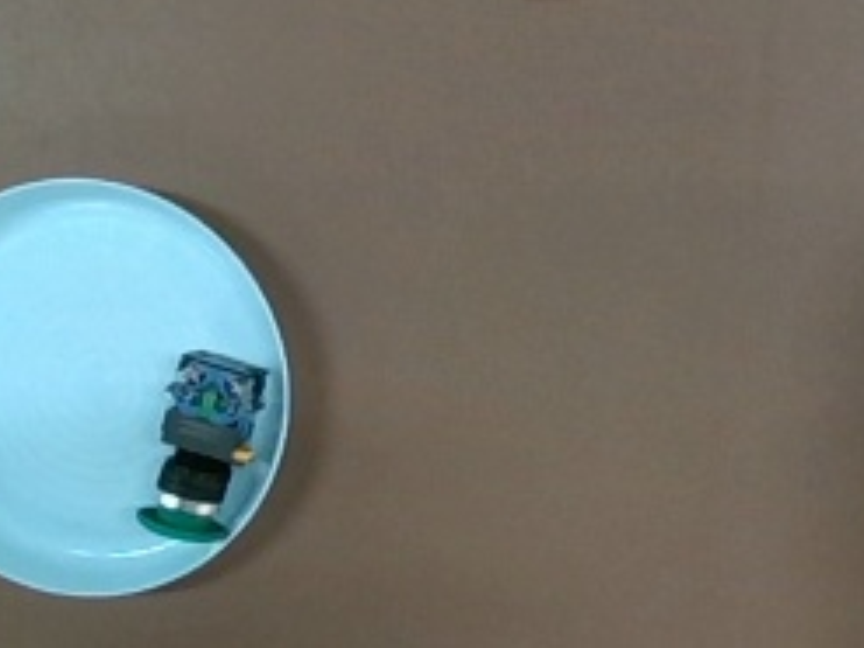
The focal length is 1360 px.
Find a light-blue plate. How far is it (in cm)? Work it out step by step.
Position in the image: (43, 324)
Opposite edges: (83, 180), (83, 593)
Apparent size = 593 − 180 = 413 px
True size ≈ 18.4 cm
Distance from the camera = focal length × true size / apparent size = 1360 × 18.4 / 413 = 60.6 cm
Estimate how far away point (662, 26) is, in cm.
57.8
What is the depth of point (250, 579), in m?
0.617
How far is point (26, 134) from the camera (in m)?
0.601
